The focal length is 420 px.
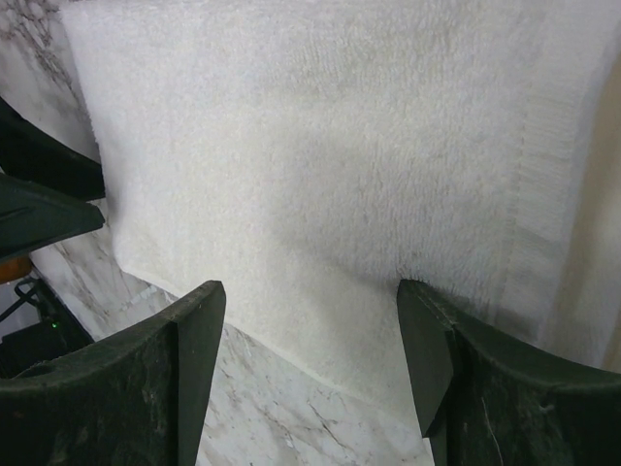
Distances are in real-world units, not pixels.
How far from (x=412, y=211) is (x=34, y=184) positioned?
22.1cm

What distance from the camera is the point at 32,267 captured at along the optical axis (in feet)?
1.922

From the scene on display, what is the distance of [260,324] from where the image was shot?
0.686ft

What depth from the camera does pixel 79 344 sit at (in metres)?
0.513

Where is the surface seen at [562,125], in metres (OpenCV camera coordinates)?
(0.061, -0.026, 0.098)

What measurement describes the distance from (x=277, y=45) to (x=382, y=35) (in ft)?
0.139

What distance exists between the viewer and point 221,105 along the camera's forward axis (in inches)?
7.01

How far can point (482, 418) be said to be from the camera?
7.1 cm

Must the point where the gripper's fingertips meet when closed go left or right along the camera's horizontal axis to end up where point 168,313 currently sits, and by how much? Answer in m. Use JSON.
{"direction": "left", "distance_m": 0.038}

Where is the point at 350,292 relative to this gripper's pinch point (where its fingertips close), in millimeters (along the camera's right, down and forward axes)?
(15, 4, 13)

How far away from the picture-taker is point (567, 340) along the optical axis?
0.370 feet

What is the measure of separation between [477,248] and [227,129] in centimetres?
11.4

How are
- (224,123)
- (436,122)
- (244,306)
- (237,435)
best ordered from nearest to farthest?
(436,122) < (224,123) < (244,306) < (237,435)

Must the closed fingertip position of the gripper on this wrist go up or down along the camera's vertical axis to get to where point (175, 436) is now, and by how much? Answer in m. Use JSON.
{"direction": "down", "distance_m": 0.029}

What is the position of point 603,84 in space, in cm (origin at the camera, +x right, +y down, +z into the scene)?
(6.6, -3.3, 9.0)

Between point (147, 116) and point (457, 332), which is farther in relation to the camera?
point (147, 116)

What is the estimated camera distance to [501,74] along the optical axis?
0.102m

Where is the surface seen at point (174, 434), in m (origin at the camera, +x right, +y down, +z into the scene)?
(-0.032, 0.047, 0.099)

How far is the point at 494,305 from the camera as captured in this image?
124mm

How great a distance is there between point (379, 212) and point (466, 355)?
0.218 feet

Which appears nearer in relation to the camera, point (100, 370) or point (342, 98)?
point (100, 370)

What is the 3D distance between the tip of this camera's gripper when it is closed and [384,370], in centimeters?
4.8

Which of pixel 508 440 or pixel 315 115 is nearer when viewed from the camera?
pixel 508 440

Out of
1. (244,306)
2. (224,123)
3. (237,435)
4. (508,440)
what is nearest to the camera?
(508,440)

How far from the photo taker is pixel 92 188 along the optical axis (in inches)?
11.44

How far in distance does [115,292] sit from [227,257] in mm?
223

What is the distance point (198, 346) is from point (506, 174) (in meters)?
0.096
